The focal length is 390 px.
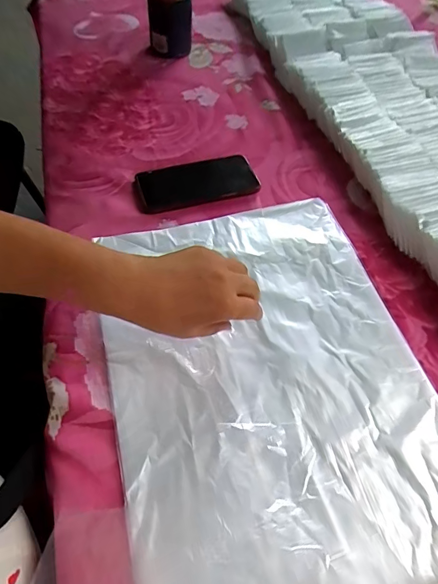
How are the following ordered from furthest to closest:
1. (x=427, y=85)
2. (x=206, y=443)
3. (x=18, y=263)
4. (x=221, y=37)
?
(x=221, y=37), (x=427, y=85), (x=206, y=443), (x=18, y=263)

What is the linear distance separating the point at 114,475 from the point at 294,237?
1.098 feet

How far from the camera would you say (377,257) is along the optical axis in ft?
1.605

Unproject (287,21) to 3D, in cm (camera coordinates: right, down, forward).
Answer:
(12.3, -48.7, 70.4)

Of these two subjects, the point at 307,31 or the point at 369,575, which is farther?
the point at 307,31

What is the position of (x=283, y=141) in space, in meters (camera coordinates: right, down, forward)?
(0.102, -0.239, 0.620)

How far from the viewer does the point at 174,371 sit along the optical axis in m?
0.392

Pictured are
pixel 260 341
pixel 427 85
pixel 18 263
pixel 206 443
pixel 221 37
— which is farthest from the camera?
pixel 221 37

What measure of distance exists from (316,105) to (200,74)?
0.699ft

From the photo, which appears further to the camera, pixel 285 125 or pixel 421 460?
pixel 285 125

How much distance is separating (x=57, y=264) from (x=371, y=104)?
1.757ft

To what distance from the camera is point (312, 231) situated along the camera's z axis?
1.651 ft

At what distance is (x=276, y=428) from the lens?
355 mm

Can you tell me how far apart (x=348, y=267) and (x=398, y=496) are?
246mm

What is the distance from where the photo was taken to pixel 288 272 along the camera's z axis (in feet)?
1.540

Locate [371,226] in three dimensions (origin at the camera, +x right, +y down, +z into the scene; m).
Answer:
(0.204, -0.088, 0.524)

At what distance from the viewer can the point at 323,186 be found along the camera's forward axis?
56.6 cm

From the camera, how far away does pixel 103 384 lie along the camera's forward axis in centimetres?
38.6

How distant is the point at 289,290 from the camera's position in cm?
45.5

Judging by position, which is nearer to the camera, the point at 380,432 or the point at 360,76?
the point at 380,432

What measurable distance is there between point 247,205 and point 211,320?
0.253m

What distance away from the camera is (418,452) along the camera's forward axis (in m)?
0.356

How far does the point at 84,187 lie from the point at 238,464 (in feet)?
1.326
